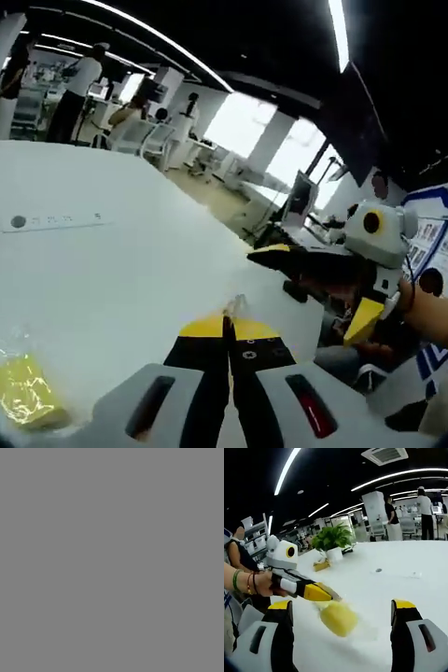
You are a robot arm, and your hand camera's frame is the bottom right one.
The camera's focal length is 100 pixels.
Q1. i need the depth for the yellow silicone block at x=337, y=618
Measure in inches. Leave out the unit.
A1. 5.6

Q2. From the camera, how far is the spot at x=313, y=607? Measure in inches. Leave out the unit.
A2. 16.6

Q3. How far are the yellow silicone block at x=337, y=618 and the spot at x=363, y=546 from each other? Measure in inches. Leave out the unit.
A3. 39.0

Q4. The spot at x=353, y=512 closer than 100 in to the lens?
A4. no

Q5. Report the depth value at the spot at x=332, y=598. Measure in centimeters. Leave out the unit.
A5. 16.2

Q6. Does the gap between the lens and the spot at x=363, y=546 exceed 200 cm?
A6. no

